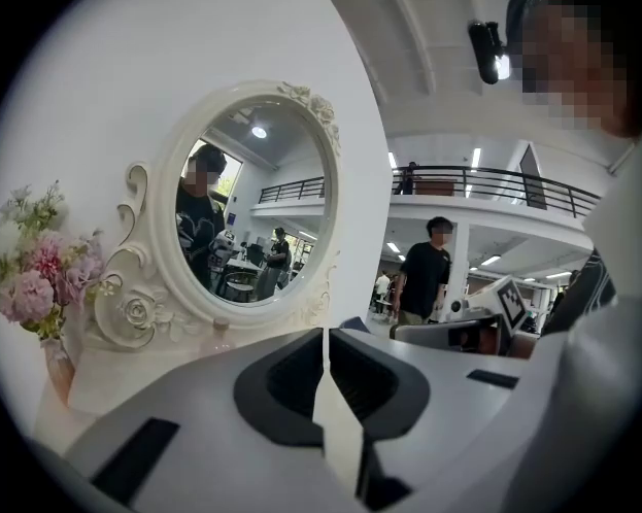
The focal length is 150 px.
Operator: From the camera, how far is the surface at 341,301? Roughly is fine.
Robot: The depth is 31 in.
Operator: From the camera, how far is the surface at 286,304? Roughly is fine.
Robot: The depth is 17 in.
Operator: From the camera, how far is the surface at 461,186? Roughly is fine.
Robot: The depth is 95 in.
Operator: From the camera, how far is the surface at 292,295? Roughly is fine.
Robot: The depth is 19 in.
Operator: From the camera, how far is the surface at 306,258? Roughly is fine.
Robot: The depth is 21 in.
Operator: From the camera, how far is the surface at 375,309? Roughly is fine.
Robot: The depth is 194 in.
